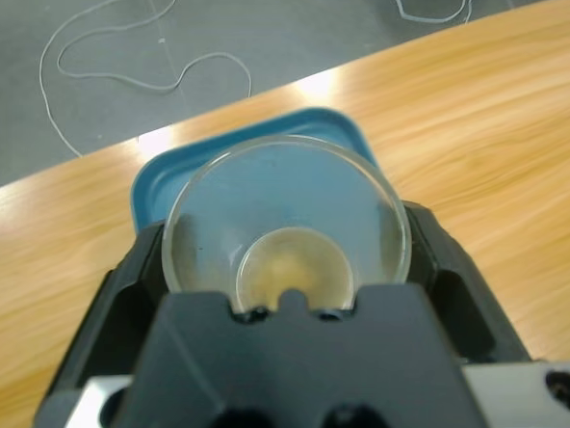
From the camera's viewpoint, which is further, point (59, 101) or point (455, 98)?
point (59, 101)

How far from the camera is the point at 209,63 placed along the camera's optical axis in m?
1.293

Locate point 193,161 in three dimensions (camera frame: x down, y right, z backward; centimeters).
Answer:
(-3.9, -6.8, -21.6)

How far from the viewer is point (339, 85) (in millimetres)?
238

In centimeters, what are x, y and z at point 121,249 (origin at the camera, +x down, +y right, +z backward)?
(2.5, -11.4, -20.0)

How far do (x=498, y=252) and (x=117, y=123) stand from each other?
1376 millimetres

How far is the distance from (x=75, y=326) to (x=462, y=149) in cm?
29.4

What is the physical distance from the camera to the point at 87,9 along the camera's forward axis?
1476 mm

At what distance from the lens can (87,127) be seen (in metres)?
1.211

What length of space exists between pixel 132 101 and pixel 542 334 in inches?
57.12

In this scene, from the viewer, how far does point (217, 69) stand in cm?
127.8

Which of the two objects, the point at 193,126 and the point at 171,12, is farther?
the point at 171,12

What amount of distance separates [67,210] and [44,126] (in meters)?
1.377

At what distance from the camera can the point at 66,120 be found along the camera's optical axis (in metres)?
1.232

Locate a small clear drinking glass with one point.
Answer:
[286,236]

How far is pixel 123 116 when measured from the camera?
4.007 ft

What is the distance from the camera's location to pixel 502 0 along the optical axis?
4.335ft

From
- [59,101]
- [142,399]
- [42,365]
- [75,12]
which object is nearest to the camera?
[142,399]
